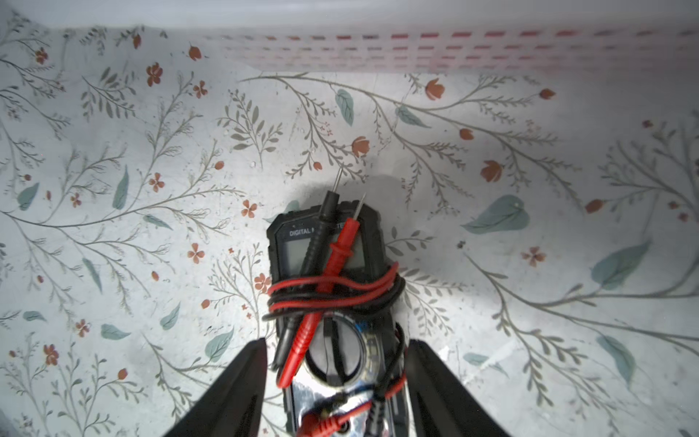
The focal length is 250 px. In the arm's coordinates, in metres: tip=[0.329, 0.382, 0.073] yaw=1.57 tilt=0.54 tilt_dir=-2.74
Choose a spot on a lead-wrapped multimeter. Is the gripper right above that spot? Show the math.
Lead-wrapped multimeter: at (353, 345)
Going straight down, the gripper lands at: (354, 323)
Error right in the image ~ -0.001 m
Error up in the image ~ -0.013 m
Image right, in the arm's axes = (cos(yaw), sin(yaw)) = (cos(1.57), sin(1.57)) = (0.001, 1.000)
Image up, in the arm's axes = (-sin(yaw), cos(yaw)) = (-1.000, 0.001)
Move = error right * image right + error up * image up = -0.001 * (0.001, 1.000) + (-0.013) * (-1.000, 0.001) = (0.013, -0.001) m
Goal = tip + move = (0.329, 0.382) + (0.013, -0.001) = (0.342, 0.381) m
Length of the move = sqrt(0.013**2 + (-0.001)**2) = 0.013 m
Lined up (within 0.02 m)? 0.013 < 0.02, so yes
